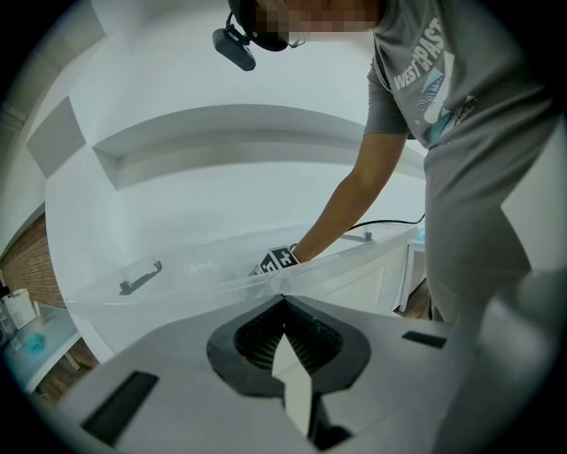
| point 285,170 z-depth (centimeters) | 56.6 |
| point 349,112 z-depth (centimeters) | 46.8 |
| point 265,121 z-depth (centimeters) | 45.4 |
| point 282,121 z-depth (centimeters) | 47.6 |
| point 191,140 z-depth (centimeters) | 42.8 |
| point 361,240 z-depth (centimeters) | 35.6 |
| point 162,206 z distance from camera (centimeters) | 42.2 |
